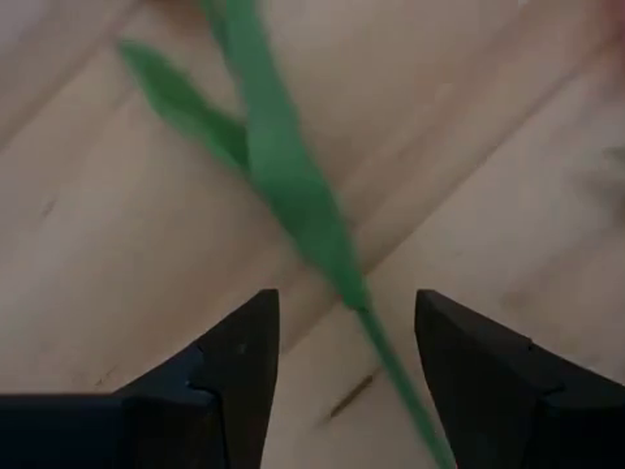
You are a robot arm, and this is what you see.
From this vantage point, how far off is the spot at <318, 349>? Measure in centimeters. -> 12.7 centimeters.
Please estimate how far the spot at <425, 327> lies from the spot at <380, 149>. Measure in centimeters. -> 5.8 centimeters.
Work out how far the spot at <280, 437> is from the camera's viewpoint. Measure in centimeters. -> 12.6 centimeters.
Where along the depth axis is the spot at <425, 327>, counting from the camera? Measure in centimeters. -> 9.7 centimeters.
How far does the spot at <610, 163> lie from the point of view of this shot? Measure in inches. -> 4.8 inches.
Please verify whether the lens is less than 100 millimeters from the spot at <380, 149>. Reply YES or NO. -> NO.
